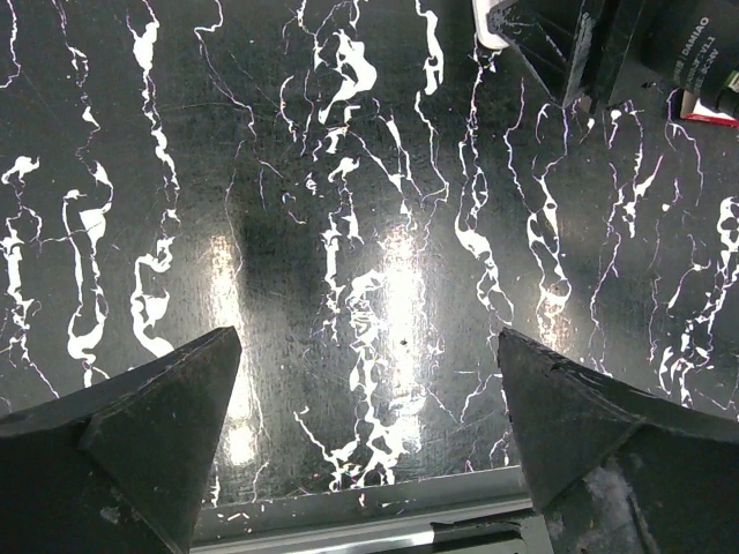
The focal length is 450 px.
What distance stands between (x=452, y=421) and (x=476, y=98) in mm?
230

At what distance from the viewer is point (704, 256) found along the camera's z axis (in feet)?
1.164

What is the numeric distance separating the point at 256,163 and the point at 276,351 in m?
0.123

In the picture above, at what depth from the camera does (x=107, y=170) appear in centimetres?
26.9

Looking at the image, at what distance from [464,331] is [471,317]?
0.037 feet

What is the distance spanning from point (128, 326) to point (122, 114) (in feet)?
0.424

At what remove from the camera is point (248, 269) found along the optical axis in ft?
0.958

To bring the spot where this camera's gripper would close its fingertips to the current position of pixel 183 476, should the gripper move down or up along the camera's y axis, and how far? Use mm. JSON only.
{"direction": "down", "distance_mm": 28}

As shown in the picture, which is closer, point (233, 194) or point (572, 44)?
point (572, 44)

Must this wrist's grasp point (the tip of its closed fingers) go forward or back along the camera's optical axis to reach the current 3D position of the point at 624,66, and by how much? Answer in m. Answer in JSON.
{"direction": "forward", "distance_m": 0.045}

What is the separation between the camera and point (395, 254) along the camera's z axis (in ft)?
1.013

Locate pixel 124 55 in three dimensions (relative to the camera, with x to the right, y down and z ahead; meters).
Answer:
(-0.146, -0.133, 0.263)

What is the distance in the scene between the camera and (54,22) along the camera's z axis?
0.255 meters

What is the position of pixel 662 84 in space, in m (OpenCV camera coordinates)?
(0.215, -0.145, 0.329)

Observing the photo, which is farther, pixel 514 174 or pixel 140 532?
pixel 514 174

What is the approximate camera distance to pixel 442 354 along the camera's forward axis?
1.064ft

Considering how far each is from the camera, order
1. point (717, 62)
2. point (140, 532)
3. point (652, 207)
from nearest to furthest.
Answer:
point (140, 532)
point (717, 62)
point (652, 207)

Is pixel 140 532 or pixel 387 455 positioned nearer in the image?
pixel 140 532

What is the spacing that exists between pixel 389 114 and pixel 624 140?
178 millimetres

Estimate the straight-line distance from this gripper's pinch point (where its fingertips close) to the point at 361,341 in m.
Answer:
0.164

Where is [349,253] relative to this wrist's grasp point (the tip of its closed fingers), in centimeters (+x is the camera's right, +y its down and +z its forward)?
(-1.3, -3.8, 15.3)

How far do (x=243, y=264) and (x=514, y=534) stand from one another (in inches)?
11.60

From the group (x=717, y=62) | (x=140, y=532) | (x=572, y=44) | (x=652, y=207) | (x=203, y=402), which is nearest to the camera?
(x=140, y=532)

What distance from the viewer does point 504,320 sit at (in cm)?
33.0

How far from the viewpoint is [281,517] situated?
321 mm

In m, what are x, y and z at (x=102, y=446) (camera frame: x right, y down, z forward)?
(-0.046, 0.028, 0.076)

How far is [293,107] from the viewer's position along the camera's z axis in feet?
0.933
